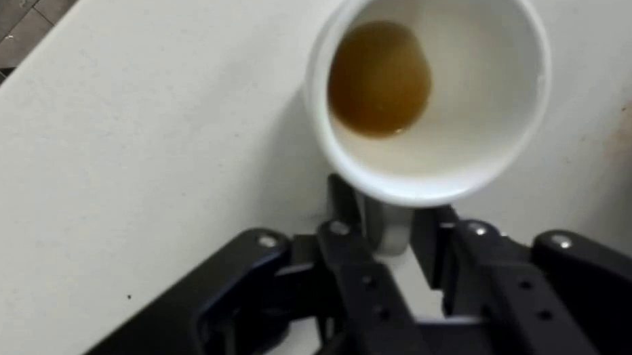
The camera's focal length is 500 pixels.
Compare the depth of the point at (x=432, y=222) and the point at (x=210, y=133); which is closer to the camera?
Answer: point at (x=432, y=222)
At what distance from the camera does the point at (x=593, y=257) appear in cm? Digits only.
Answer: 11.8
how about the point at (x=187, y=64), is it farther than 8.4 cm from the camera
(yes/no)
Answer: yes
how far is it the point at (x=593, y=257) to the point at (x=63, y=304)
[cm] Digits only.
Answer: 16.1
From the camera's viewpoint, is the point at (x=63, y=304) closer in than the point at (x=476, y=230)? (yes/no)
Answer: no
